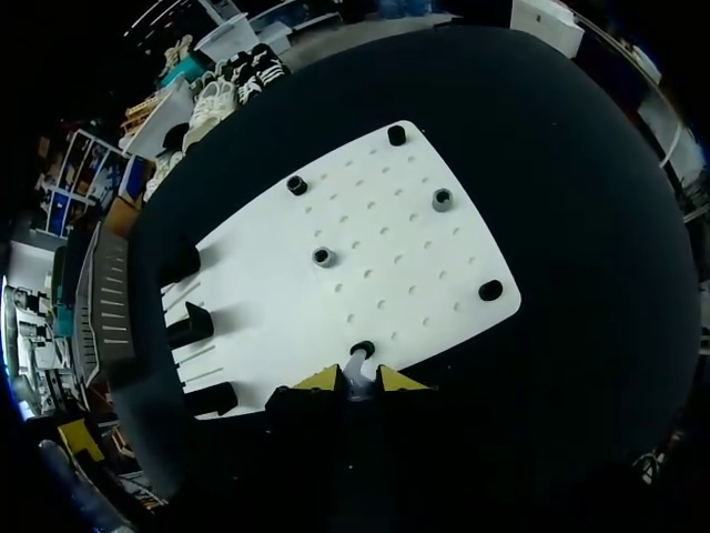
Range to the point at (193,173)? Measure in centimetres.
approx. 22.1 cm

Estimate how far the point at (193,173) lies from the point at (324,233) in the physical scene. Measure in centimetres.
approx. 22.6 cm

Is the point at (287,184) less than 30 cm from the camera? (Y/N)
Y

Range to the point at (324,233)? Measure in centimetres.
approx. 15.2 cm

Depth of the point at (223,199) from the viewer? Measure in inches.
approx. 7.6 in

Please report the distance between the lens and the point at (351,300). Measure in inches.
approx. 5.6 in

